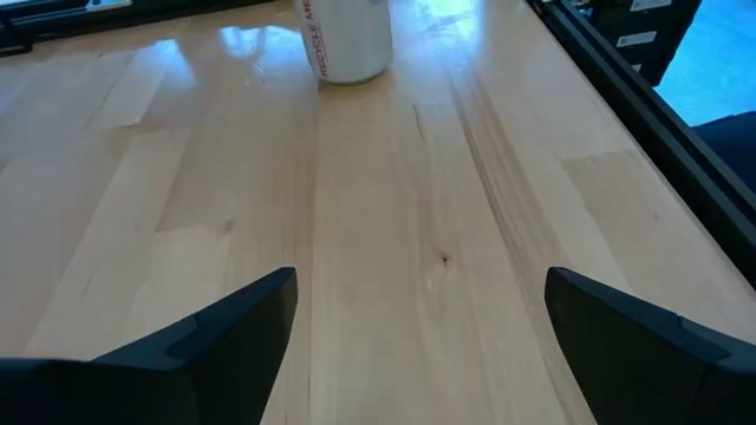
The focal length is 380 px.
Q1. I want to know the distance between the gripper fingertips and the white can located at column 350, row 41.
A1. About 20.8 centimetres straight-line.

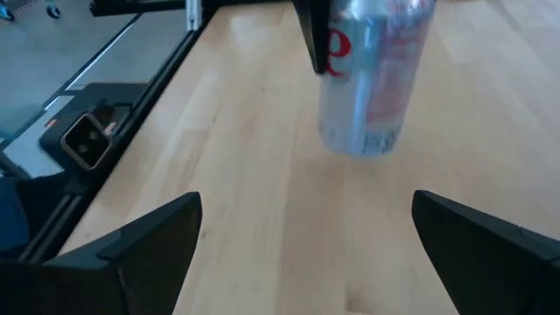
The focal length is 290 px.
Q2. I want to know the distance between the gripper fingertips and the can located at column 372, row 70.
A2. About 11.2 centimetres straight-line.

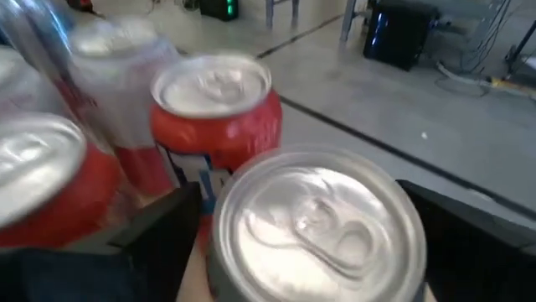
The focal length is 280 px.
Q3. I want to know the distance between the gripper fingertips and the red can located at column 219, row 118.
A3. About 4.5 centimetres straight-line.

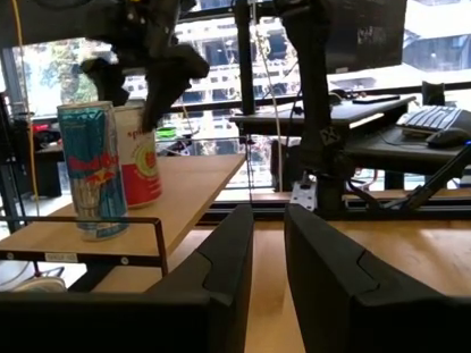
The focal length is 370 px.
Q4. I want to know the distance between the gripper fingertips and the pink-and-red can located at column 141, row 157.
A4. About 34.5 centimetres straight-line.

